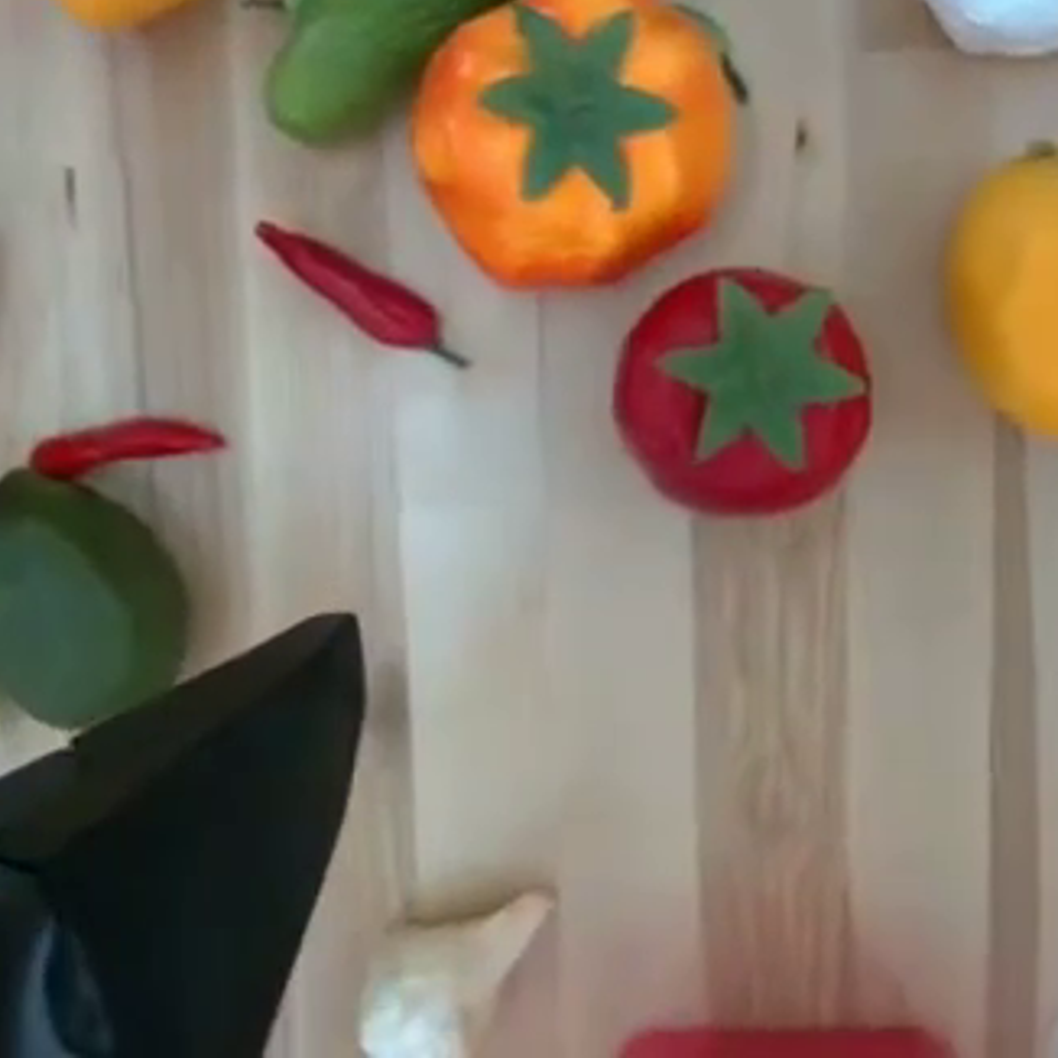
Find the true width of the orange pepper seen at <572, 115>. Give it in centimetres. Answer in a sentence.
The orange pepper seen at <572, 115> is approximately 8.0 cm in width.
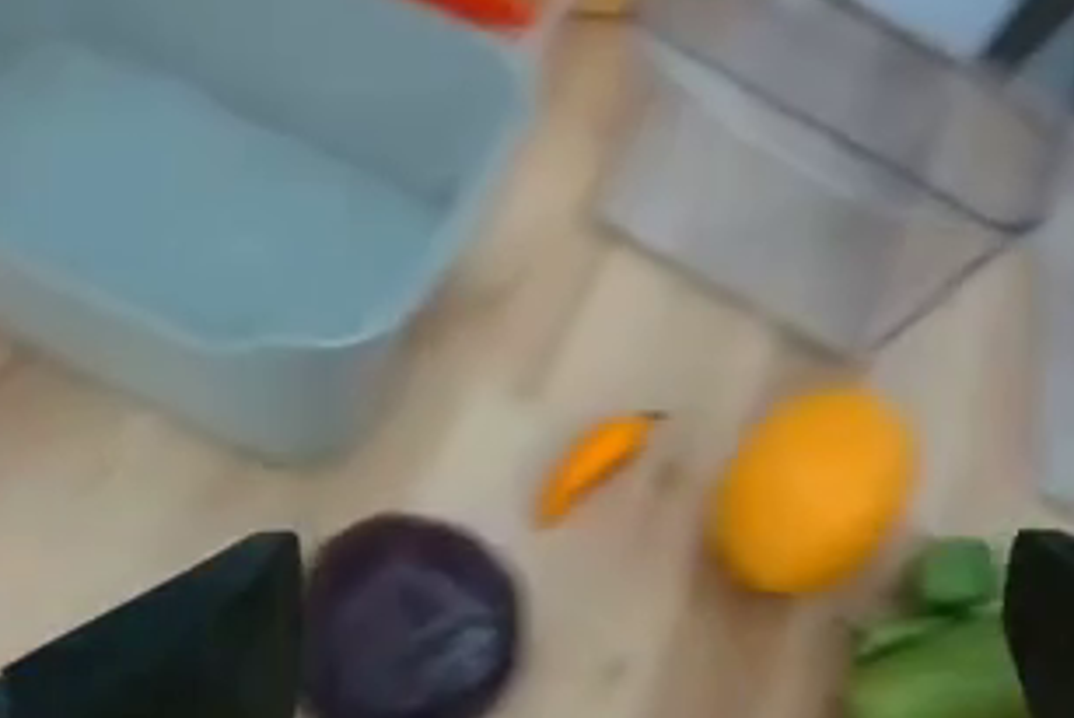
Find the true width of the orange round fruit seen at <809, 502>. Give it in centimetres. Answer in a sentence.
The orange round fruit seen at <809, 502> is approximately 5.3 cm in width.
